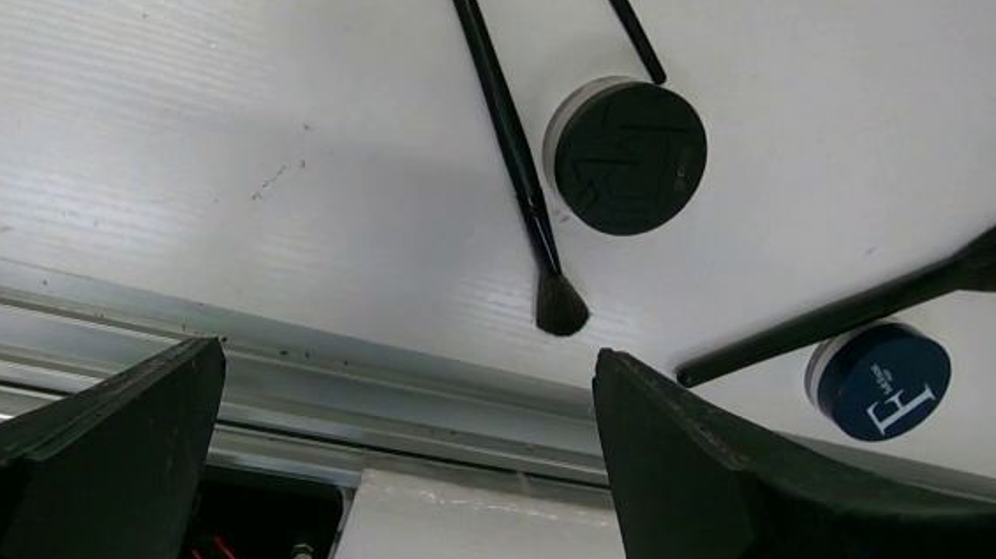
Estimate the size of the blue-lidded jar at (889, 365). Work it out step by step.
Physical span ≈ 6.0 cm
Edges: (834, 421), (921, 334)
Apparent span = √((921 − 834)² + (421 − 334)²) = 123 px
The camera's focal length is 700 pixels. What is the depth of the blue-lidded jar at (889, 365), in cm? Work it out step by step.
Depth = focal length × physical span ÷ apparent span = 700 × 6.0 ÷ 123 = 34.1 cm
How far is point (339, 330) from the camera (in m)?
0.320
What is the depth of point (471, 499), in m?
0.367
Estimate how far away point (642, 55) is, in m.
0.285
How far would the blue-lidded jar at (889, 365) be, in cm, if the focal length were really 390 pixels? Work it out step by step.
Depth = focal length × physical span ÷ apparent span = 390 × 6.0 ÷ 123 = 19.0 cm
